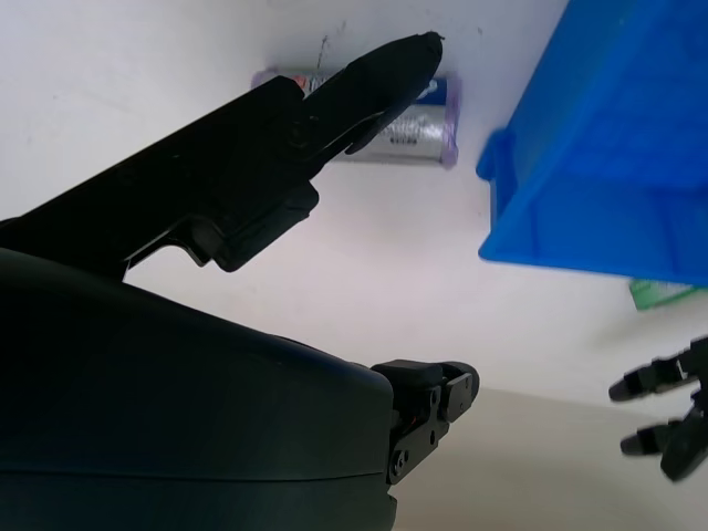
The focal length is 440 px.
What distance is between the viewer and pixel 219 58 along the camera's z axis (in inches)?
10.06

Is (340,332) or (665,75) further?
(340,332)

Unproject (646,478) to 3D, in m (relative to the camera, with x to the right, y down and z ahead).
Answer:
(0.478, 0.357, 0.726)

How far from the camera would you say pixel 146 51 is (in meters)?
0.256

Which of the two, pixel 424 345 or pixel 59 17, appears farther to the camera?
pixel 424 345

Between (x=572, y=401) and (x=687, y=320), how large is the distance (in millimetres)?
332

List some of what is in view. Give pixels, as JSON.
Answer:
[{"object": "can", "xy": [413, 131]}]

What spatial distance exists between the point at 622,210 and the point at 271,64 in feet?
0.801

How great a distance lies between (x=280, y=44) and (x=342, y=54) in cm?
3.5

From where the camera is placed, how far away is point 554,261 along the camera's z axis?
26.9 cm

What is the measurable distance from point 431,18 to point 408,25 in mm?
13

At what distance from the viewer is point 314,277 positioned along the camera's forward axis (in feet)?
1.552

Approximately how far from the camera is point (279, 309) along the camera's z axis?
1.829ft

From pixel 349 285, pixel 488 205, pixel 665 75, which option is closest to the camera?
pixel 665 75

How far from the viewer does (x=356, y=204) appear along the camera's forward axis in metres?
0.355

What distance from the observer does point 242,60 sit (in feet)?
0.837

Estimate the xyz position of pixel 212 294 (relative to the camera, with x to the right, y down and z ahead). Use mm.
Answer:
(-190, 36, 548)

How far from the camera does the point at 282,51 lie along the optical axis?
0.809 feet
